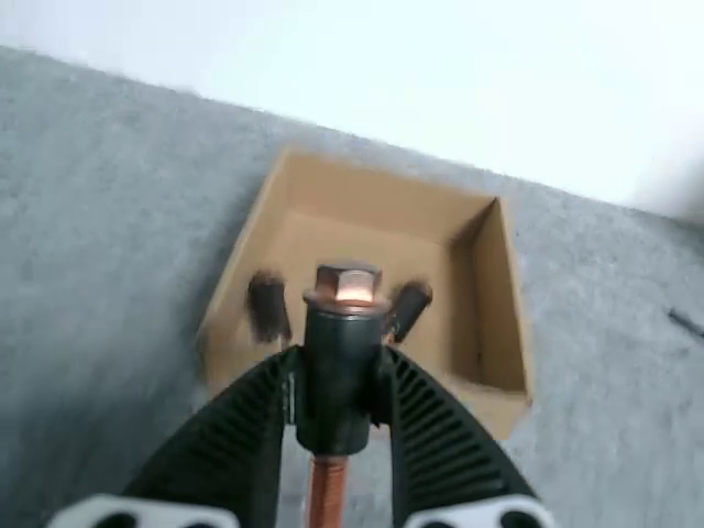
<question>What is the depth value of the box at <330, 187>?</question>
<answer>36.8 cm</answer>
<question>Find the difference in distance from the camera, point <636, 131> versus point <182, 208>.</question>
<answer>10.3 cm</answer>
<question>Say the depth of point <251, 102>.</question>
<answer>47.9 cm</answer>
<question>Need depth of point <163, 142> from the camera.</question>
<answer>40.4 cm</answer>
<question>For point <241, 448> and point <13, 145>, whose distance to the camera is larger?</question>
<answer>point <13, 145></answer>
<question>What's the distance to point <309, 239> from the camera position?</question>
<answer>37.1 cm</answer>
